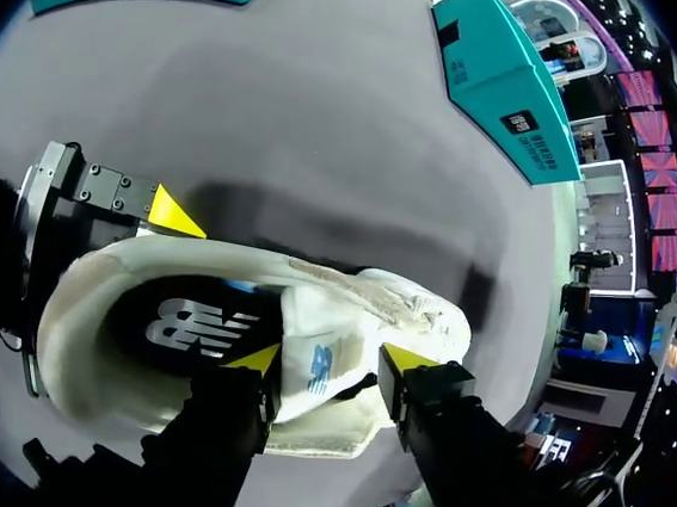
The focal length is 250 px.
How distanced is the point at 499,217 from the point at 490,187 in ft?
0.174

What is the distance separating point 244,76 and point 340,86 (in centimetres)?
9.1

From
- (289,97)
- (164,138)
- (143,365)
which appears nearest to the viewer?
(143,365)

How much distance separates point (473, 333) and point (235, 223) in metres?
0.327

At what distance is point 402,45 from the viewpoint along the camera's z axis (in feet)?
0.820

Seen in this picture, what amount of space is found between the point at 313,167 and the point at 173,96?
0.421ft

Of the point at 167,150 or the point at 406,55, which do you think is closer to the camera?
the point at 167,150

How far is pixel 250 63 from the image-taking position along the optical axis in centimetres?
15.9

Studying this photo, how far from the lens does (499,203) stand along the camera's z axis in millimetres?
350

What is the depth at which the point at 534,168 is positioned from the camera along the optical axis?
0.389 m

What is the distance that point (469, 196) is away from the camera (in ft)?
0.982

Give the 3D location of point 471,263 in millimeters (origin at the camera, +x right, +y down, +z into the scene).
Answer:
(173, 12, 299)

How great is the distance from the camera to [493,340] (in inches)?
13.65

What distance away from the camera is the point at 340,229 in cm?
20.2

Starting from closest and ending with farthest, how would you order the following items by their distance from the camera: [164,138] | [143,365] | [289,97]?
1. [143,365]
2. [164,138]
3. [289,97]

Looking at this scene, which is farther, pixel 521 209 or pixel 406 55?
pixel 521 209

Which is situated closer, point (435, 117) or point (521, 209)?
point (435, 117)

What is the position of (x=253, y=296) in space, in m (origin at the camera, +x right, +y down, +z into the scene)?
(-0.046, 0.023, 0.130)

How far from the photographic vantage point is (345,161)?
0.204 meters

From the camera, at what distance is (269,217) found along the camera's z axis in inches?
6.82

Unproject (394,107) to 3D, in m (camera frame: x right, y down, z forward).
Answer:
(0.061, -0.156, 0.235)

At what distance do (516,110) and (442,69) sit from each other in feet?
0.422

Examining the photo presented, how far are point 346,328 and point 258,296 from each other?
2.01 inches
